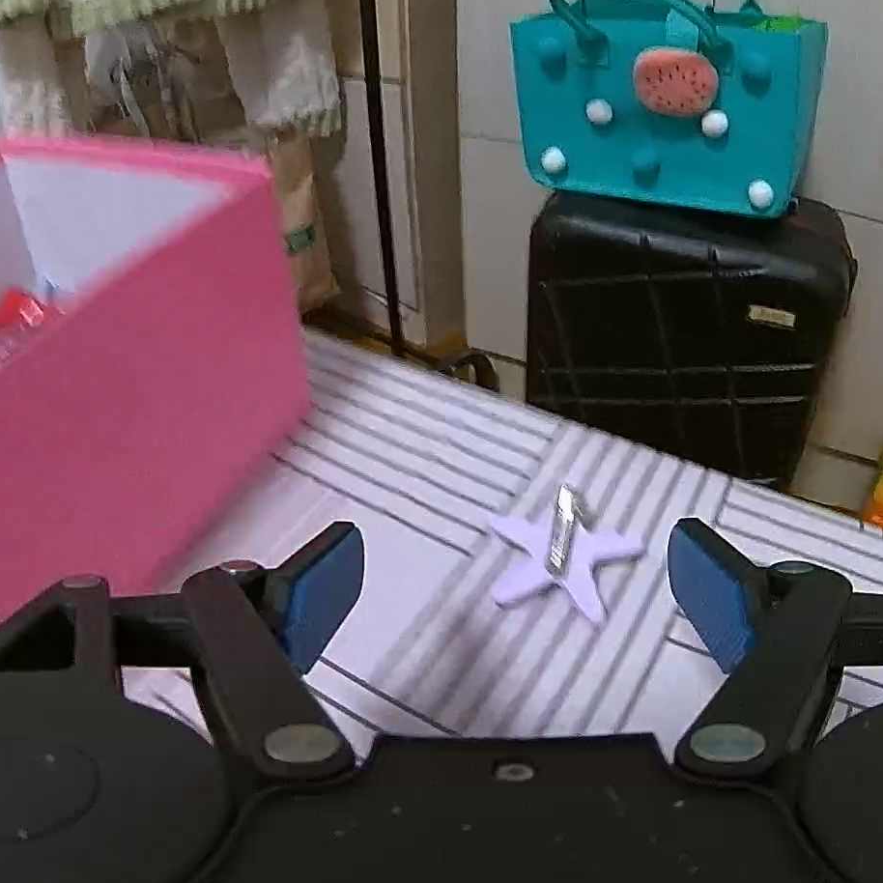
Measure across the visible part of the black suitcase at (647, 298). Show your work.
Actual size ≈ 34.6 cm
Endpoints: (531, 262), (828, 354)
Apparent size = √((828 - 531)² + (354 - 262)²) = 311 px
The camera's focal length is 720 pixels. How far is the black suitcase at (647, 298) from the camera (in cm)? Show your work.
Distance from the camera = focal length × actual size / apparent size = 720 × 34.6 / 311 = 80.1 cm
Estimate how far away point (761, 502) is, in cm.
26.9
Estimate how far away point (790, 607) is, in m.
0.082
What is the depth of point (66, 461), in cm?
17.9
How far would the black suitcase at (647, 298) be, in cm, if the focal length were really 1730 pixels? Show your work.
Distance from the camera = focal length × actual size / apparent size = 1730 × 34.6 / 311 = 192.5 cm
